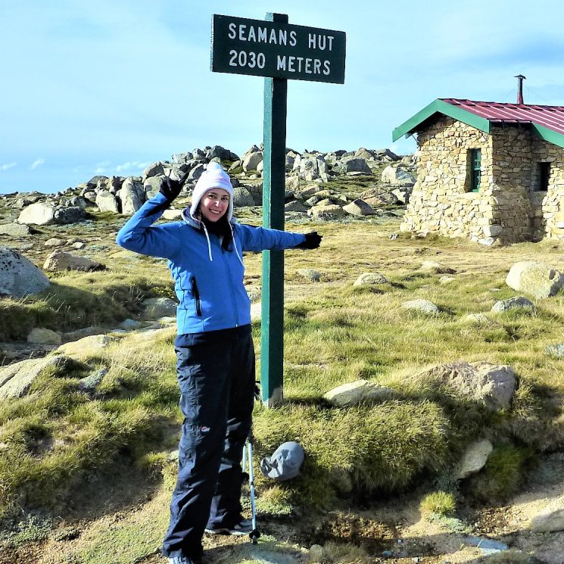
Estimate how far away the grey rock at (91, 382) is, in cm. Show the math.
Opposite edges: (79, 387), (108, 370)
Actual size ≈ 34.0 cm
Size in the image = sqrt((108 - 79)^2 + (387 - 370)^2) = 34 px
Focal length ≈ 660 px
Distance from the camera = focal length * actual size / size in the image = 660 * 34.0 / 34 = 660.0 cm
